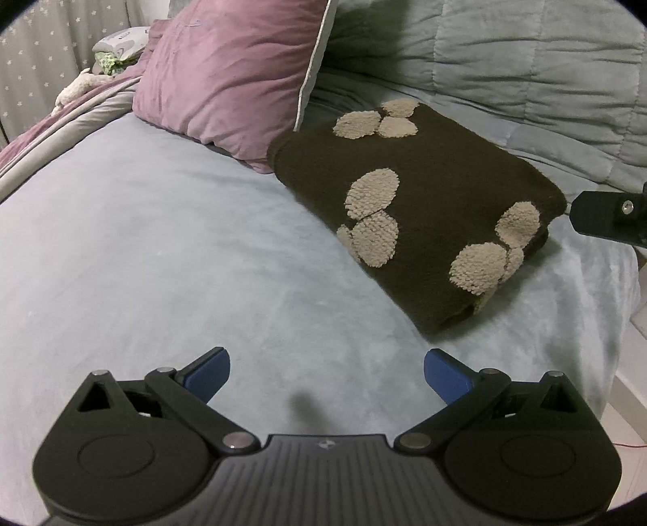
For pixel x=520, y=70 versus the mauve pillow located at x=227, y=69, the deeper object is the mauve pillow located at x=227, y=69.
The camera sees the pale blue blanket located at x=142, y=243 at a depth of 30.5cm.
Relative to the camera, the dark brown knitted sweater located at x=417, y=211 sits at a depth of 18.8cm.
